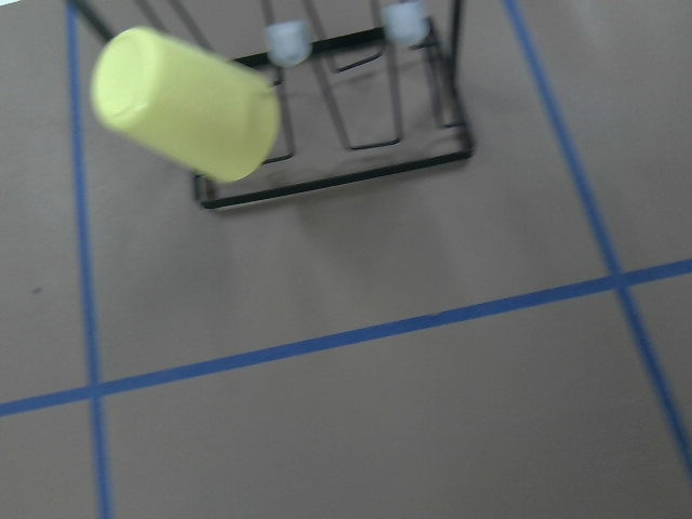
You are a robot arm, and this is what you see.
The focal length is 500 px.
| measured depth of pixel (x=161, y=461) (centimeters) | 38 |
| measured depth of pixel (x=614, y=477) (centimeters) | 31 |
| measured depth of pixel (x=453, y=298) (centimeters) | 35 |
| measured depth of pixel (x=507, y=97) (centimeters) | 36 |
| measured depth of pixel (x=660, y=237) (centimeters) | 32 |
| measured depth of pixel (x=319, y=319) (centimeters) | 36 |
